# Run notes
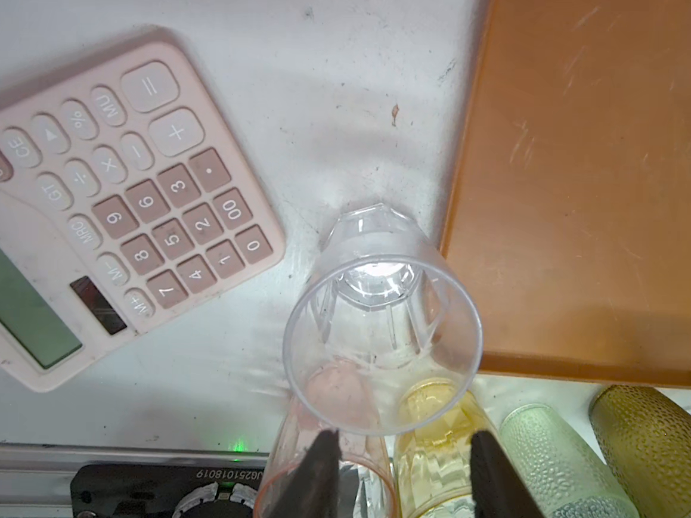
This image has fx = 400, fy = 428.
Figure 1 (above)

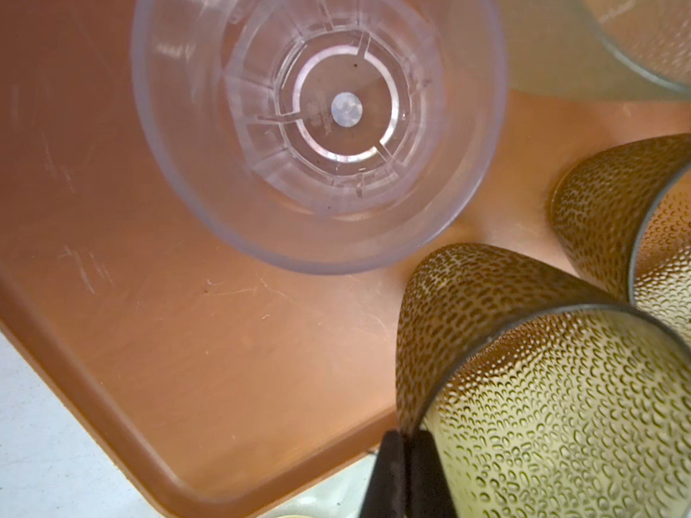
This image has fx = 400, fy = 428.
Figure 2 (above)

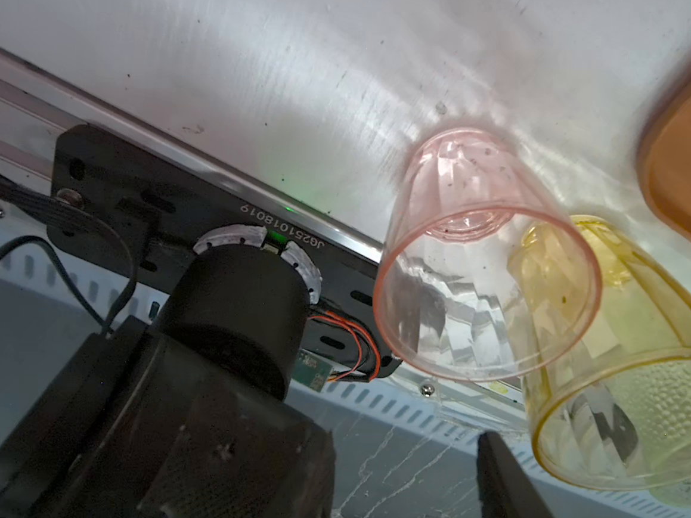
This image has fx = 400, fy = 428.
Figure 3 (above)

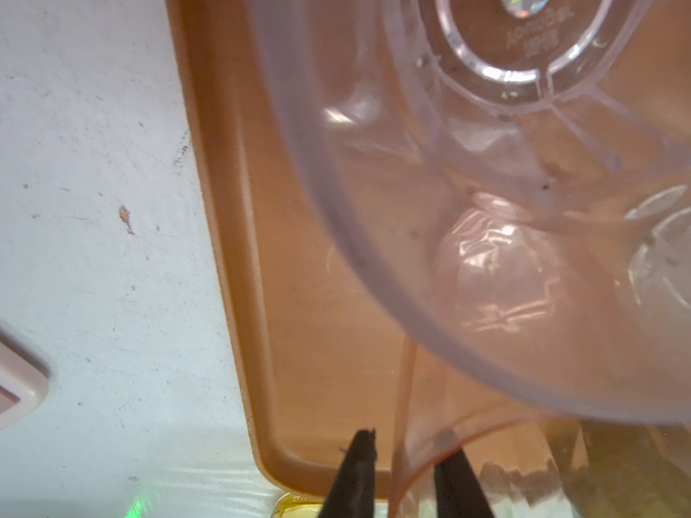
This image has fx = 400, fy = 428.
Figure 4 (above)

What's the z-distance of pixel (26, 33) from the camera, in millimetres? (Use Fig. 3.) 175
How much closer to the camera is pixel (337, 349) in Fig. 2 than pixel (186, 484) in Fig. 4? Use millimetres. 42
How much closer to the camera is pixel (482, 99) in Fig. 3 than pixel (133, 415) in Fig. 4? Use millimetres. 57
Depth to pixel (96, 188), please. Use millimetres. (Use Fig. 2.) 192
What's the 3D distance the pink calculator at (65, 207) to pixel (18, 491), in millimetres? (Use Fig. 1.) 218
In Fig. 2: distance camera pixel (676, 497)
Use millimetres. 95
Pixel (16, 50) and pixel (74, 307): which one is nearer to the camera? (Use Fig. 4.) pixel (16, 50)
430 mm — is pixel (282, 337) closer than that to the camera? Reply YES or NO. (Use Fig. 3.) YES
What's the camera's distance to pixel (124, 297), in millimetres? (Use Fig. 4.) 174
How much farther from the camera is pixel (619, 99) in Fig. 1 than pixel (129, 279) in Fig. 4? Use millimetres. 35
